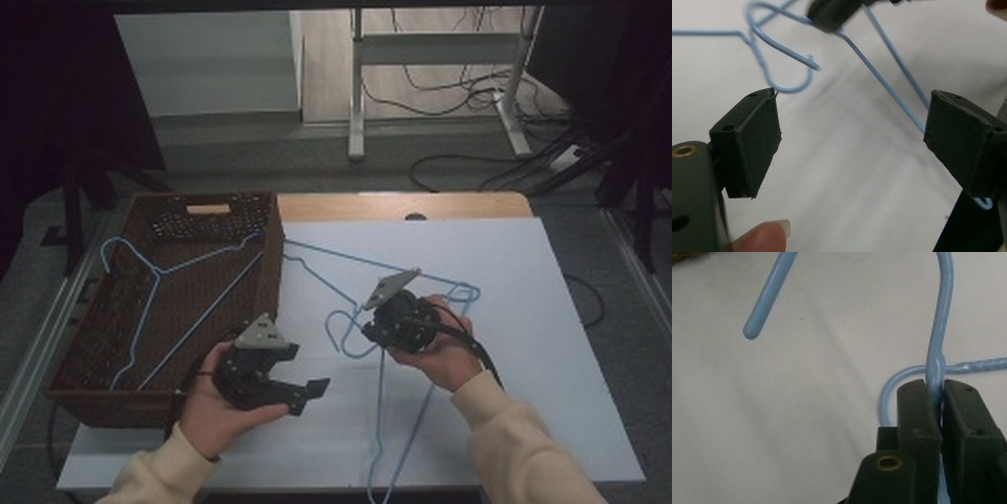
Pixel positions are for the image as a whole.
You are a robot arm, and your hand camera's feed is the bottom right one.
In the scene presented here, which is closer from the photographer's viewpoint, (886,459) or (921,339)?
(886,459)

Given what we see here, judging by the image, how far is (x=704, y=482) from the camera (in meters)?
0.177

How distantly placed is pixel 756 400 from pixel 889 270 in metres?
0.111

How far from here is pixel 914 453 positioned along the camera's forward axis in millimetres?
71

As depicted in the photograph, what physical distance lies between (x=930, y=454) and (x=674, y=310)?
18.8 centimetres

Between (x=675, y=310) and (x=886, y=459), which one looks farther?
(x=675, y=310)

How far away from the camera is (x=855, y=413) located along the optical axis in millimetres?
182

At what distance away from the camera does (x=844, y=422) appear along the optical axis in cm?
18.0

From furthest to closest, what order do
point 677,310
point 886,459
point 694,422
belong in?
point 677,310
point 694,422
point 886,459

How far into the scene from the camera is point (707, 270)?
0.222 m

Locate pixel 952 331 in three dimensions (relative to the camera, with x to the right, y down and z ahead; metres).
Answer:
(0.066, -0.027, 0.194)

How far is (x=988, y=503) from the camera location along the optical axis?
68 mm

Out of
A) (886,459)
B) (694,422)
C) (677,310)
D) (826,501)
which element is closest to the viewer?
(886,459)

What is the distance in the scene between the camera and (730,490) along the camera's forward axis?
17.4cm

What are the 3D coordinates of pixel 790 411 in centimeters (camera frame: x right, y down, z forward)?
(-2.4, 1.8, 18.5)

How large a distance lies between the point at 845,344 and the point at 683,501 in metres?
0.111

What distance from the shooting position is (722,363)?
0.199m

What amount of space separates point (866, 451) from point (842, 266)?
0.373 feet

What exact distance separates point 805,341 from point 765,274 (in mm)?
51

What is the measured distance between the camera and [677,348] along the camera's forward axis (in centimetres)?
20.4

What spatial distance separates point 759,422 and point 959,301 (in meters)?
0.133

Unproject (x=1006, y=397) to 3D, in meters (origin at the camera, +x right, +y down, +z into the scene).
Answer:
(0.092, 0.011, 0.176)

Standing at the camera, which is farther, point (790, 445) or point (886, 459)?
point (790, 445)
